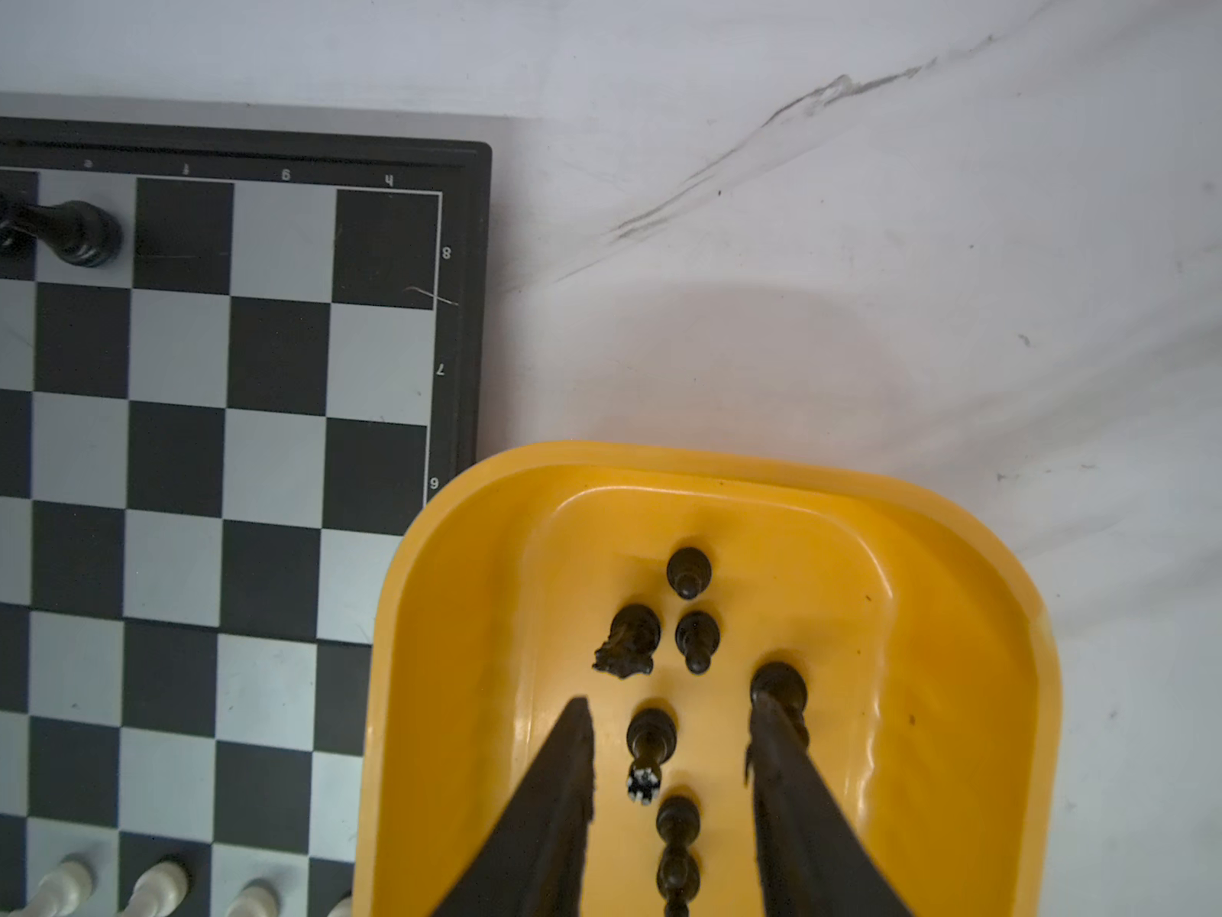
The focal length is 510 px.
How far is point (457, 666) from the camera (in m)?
0.159
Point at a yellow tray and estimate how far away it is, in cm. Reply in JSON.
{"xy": [961, 635], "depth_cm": 14.4}
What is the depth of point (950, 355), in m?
0.178
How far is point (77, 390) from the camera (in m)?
0.177
